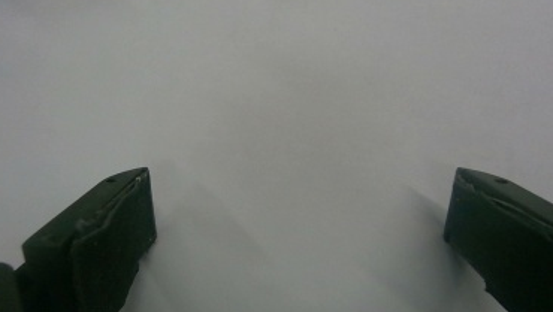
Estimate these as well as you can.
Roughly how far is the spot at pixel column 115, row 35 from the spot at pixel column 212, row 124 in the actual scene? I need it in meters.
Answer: around 0.067m
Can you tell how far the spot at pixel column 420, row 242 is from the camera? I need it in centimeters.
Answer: around 10.9cm
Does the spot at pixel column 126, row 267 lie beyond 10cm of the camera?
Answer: no
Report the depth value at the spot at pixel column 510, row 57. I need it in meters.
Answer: around 0.141m
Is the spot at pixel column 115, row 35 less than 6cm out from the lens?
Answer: no
